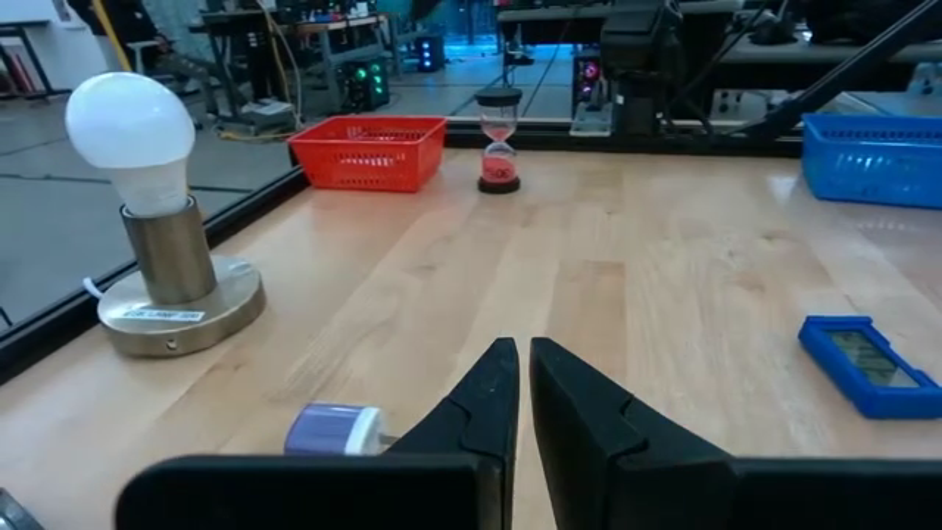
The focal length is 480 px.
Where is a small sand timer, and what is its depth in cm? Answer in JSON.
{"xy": [498, 100], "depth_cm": 46.0}
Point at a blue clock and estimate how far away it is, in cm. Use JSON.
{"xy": [891, 390], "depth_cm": 21.9}
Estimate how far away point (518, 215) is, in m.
0.448
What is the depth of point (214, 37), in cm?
361.7
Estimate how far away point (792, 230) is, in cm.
39.6
